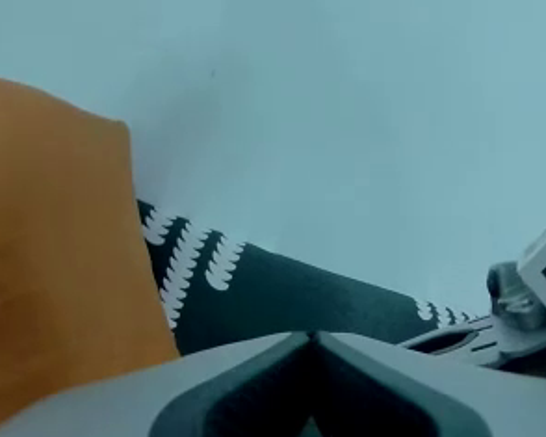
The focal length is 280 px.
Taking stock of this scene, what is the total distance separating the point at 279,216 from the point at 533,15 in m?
1.20

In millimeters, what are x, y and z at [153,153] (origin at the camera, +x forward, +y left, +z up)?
(570, 255, 134)

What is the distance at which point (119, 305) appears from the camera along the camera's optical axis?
13.02 inches

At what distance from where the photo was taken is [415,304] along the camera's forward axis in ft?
2.22

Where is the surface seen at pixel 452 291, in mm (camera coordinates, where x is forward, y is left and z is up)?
(719, -523, -224)

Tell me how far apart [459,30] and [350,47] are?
0.39 meters

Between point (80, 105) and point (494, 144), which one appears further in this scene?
point (494, 144)

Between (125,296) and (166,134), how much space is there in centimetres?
35.8

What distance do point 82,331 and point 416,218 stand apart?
0.71m

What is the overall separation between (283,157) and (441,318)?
0.62 meters

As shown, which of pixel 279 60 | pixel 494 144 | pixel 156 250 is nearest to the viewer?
pixel 156 250

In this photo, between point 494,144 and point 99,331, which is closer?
point 99,331

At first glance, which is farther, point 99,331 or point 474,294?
point 474,294

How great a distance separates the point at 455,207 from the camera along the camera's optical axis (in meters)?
0.68

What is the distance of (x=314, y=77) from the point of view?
587 millimetres

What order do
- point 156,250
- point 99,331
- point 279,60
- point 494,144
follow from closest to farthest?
1. point 99,331
2. point 156,250
3. point 279,60
4. point 494,144

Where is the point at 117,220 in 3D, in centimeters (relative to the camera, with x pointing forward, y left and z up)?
(37.6, 21.7, -0.5)

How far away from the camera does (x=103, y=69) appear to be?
530mm

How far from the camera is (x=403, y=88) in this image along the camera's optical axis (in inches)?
24.27

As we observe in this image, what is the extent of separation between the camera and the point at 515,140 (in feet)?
2.30

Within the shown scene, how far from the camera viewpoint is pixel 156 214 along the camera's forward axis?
520 mm

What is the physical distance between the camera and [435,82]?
62.6cm

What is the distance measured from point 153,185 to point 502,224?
0.99 metres
